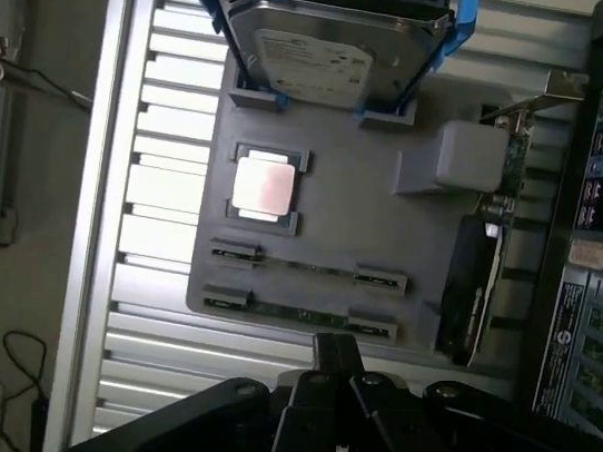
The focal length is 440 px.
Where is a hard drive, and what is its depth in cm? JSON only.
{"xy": [332, 58], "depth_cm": 22.6}
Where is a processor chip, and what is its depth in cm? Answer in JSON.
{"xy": [262, 187], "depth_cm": 31.8}
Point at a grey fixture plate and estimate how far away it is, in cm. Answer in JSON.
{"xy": [388, 233], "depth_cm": 33.0}
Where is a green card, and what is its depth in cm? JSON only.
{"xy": [516, 158], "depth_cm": 25.4}
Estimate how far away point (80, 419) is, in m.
0.353
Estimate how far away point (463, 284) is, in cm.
27.4
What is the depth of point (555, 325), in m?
0.321
